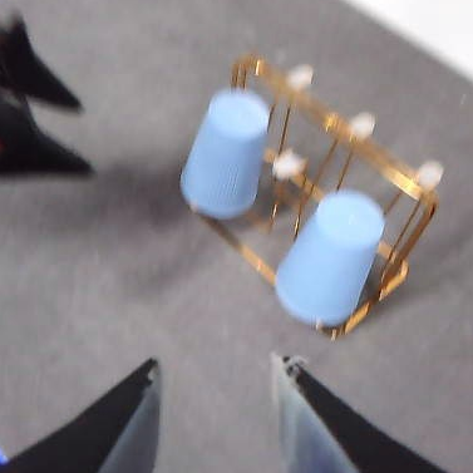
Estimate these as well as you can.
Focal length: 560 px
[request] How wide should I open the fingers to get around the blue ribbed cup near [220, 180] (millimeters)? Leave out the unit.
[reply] 67
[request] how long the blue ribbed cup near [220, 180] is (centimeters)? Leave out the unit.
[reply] 12.5
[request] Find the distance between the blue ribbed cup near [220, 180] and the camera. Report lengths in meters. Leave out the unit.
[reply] 0.530
